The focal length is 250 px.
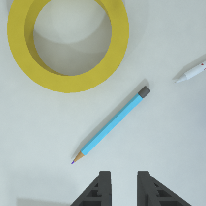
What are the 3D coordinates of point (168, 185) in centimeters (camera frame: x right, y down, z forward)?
(6.6, 8.3, 24.7)

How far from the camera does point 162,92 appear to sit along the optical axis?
235 mm

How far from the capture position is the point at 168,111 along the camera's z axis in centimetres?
23.7

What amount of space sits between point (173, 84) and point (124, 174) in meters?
0.102

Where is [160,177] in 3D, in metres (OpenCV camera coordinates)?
(0.057, 0.075, 0.246)

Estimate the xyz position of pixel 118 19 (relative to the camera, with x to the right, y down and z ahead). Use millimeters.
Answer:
(13, -70, 206)

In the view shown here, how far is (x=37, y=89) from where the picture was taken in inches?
9.57

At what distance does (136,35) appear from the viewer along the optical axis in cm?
23.0

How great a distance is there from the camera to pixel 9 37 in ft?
0.703

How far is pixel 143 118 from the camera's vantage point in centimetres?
24.0

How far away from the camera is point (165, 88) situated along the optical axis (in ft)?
0.771

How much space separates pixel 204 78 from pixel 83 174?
0.152 meters

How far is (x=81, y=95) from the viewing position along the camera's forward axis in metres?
0.241

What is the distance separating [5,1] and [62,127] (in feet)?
0.434

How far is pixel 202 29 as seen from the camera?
0.226m
